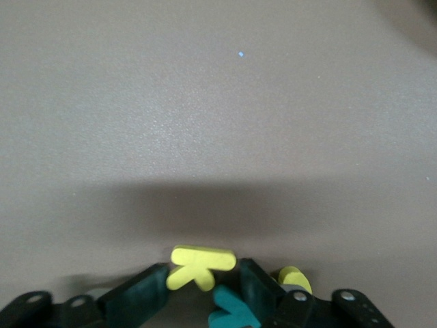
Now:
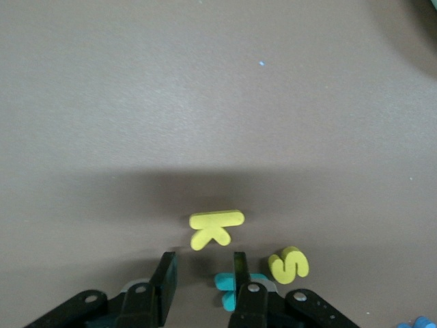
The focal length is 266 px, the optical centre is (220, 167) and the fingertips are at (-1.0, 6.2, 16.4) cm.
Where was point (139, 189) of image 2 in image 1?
[104, 207]
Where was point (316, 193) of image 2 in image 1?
[315, 201]
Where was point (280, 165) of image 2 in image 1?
[271, 170]
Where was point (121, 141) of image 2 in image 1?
[81, 151]
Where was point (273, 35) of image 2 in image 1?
[253, 21]
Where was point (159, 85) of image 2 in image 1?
[123, 85]
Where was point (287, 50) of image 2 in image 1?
[270, 37]
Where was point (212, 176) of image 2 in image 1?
[189, 188]
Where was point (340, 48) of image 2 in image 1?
[332, 32]
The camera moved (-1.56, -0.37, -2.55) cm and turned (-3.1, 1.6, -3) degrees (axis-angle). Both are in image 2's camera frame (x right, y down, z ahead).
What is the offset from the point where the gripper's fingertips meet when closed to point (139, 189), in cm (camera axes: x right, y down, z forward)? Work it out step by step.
In image 1: (104, 207)
Lens distortion: small
Without the rotation = (104, 207) rotated by (3.1, -1.6, 3) degrees = (94, 186)
Disparity in x = 94 - 139 = -45 px
Pixels from centre = 94 - 220 = -126 px
Depth = (focal length * move right - pixels from centre * move ahead) / disparity = (266 * (-1.56) - (-126) * (-2.55)) / (-45) = (-414.96 - 321.3) / (-45) = -736.26 / (-45) = 16.4 cm
Right of the camera = (x - centre x) * depth / focal length = (139 - 220) * 16.4 / 266 = -5.0 cm
Down from the camera = (y - centre y) * depth / focal length = (189 - 167) * 16.4 / 266 = 1.4 cm
Offset = (right, down, depth) - fingertips = (-5.0, 1.4, 16.4) - (-1.0, 6.2, 16.4) = (-4.0, -4.8, 0.0) cm
Between the fingers? no
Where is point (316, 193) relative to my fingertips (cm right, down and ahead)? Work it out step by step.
In image 1: (315, 201)
Lens distortion: small
Without the rotation = (315, 201) rotated by (3.1, -1.6, 3) degrees = (305, 191)
Disparity in x = 305 - 316 = -11 px
Pixels from centre = 305 - 220 = 85 px
Depth = (focal length * move right - pixels from centre * move ahead) / disparity = (266 * (-1.56) - 85 * (-2.55)) / (-11) = (-414.96 - (-216.75)) / (-11) = -198.21 / (-11) = 18.0 cm
Right of the camera = (x - centre x) * depth / focal length = (316 - 220) * 18.0 / 266 = 6.5 cm
Down from the camera = (y - centre y) * depth / focal length = (193 - 167) * 18.0 / 266 = 1.8 cm
Offset = (right, down, depth) - fingertips = (6.5, 1.8, 18.0) - (-1.0, 6.2, 16.4) = (7.5, -4.4, 1.6) cm
Between the fingers? no
